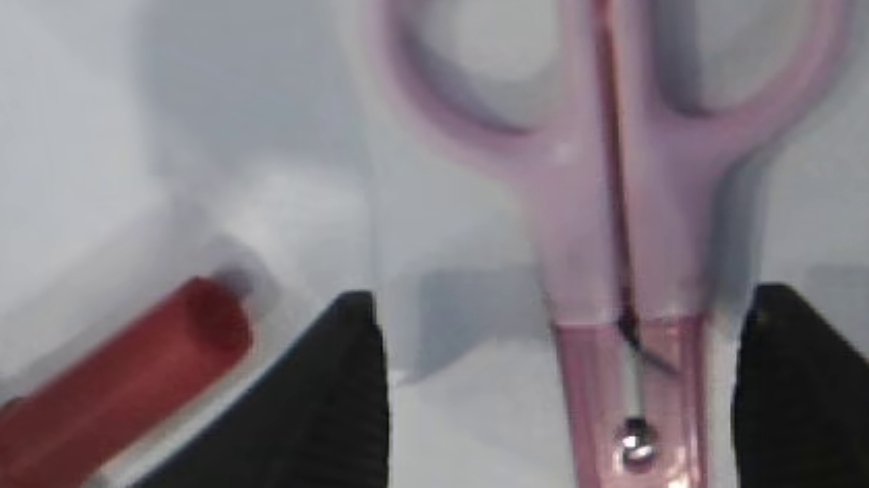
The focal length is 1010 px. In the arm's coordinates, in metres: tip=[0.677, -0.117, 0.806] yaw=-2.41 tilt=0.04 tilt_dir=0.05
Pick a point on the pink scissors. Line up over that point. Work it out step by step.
Pink scissors: at (615, 185)
Spot straight below the gripper: (557, 305)
Error right in the image ≈ 0.006 m
Error up in the image ≈ 0.015 m
Image right, in the arm's axes = (cos(yaw), sin(yaw)) = (cos(-2.41), sin(-2.41)) = (-0.744, -0.668)
Image up, in the arm's axes = (-sin(yaw), cos(yaw)) = (0.668, -0.744)
Move = error right × image right + error up × image up = 0.006 × (-0.744, -0.668) + 0.015 × (0.668, -0.744) = (0.006, -0.015) m
Target = tip + move = (0.677, -0.117) + (0.006, -0.015) = (0.683, -0.132) m
Distance to move = √(0.006² + (-0.015)²) = 0.016 m
Lined up to begin with (within 0.02 m)? 0.016 < 0.02, so yes
